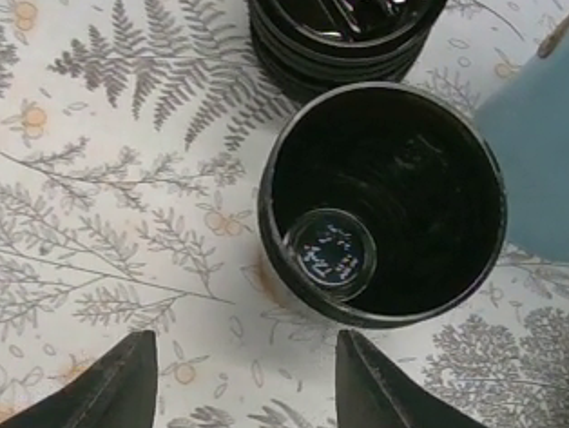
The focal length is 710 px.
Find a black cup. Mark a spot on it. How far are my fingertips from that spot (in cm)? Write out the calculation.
Where the fingertips would meet: at (244, 350), depth ≈ 14.9 cm
Black cup: at (381, 194), depth ≈ 32.2 cm
Forward = object depth - fingertip depth = 32.2 - 14.9 = 17.3 cm
Right of the fingertips ≈ 6.0 cm
Down from the fingertips ≈ -4.8 cm
Straight-line distance = sqrt(forward^2 + right^2 + down^2) = sqrt(17.3^2 + 6.0^2 + (-4.8)^2) = 18.9 cm
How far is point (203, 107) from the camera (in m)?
0.371
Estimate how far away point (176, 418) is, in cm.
33.7
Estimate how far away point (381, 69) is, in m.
0.314
